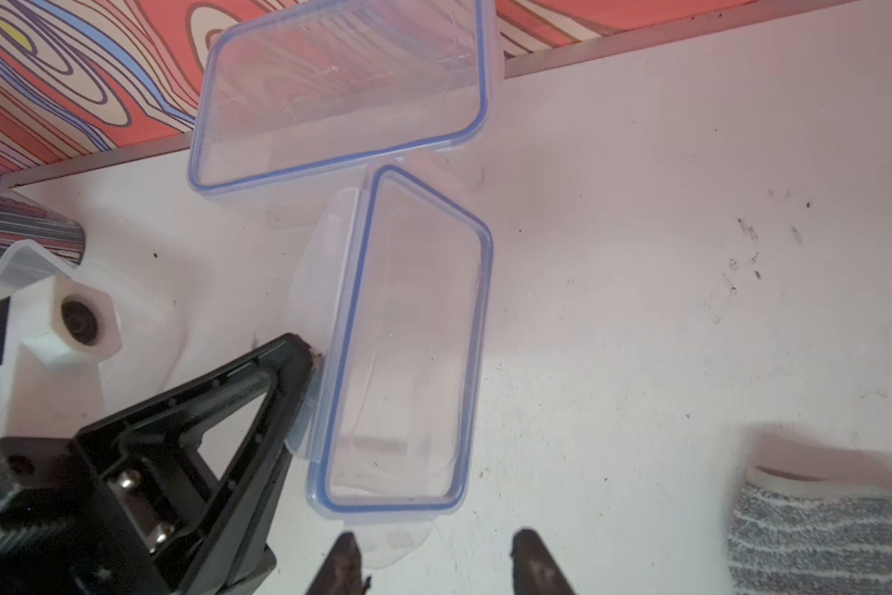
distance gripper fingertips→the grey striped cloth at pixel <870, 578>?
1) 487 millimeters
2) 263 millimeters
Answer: 2) 263 millimeters
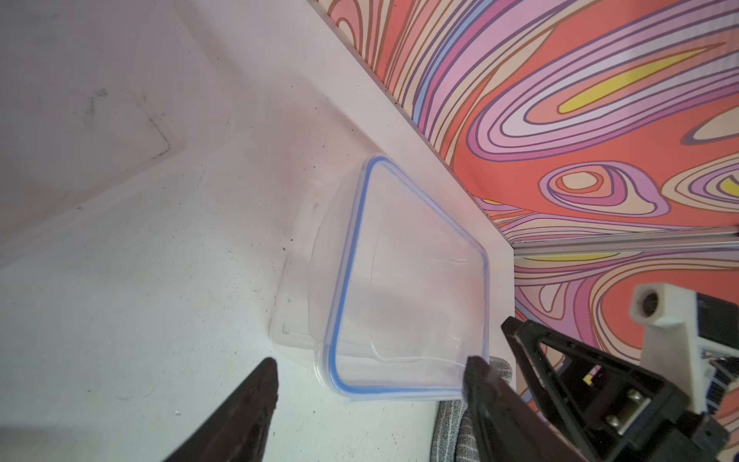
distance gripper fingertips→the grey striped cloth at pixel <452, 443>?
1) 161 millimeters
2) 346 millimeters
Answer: 2) 346 millimeters
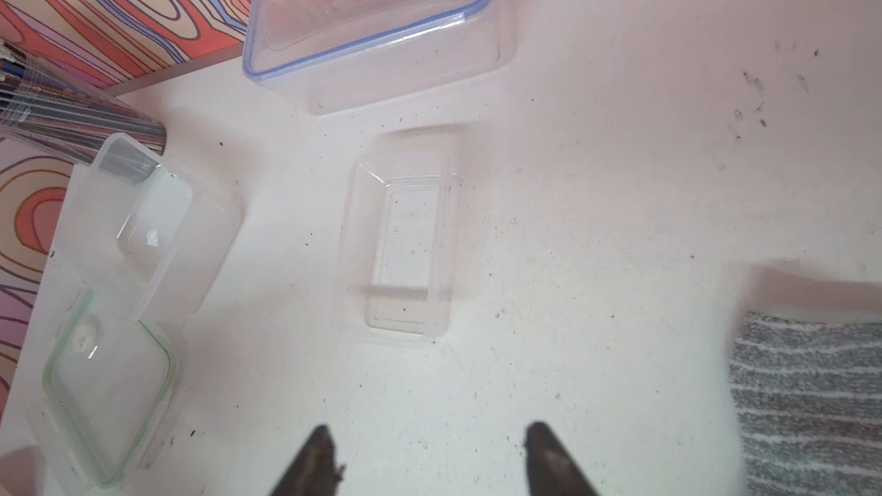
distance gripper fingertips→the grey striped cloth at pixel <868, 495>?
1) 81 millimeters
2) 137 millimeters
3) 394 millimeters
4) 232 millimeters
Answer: 4) 232 millimeters
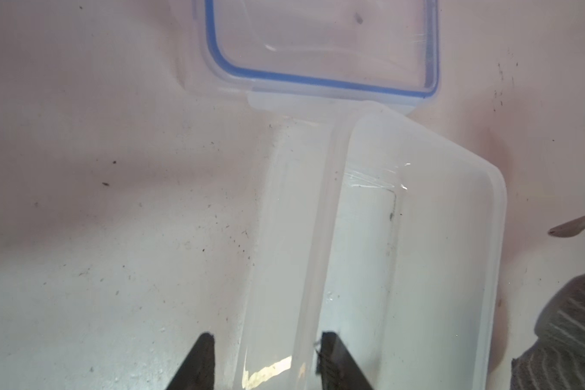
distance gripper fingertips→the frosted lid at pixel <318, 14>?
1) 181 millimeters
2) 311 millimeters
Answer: 1) 181 millimeters
